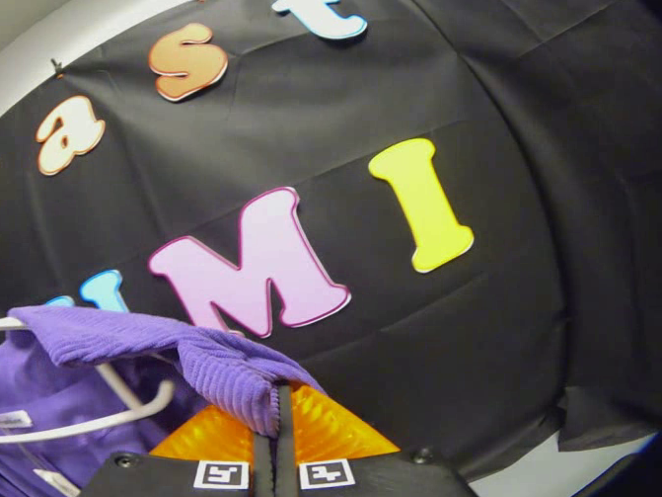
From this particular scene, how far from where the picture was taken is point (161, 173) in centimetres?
58.4

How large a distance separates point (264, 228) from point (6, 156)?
2.804ft

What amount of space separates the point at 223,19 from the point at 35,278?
0.96 meters

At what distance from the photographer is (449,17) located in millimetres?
647

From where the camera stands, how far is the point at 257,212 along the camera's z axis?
1.940 feet

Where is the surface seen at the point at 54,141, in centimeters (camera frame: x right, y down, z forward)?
(-72.2, -32.2, 55.3)

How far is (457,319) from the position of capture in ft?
2.08

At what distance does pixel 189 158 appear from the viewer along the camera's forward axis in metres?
0.59

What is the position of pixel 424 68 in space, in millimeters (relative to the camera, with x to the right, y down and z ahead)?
(266, -506, 663)

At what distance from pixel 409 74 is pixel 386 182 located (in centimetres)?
34.3

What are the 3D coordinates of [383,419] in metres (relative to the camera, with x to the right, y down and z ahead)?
(0.143, 0.452, 0.639)

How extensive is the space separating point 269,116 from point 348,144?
187mm

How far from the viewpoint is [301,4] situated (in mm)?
649

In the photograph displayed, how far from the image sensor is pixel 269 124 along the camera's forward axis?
2.030 feet

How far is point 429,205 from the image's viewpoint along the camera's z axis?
624 mm

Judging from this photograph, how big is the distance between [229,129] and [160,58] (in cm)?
35.0

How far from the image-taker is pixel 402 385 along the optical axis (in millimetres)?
633

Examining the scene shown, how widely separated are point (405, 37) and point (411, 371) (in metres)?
0.94
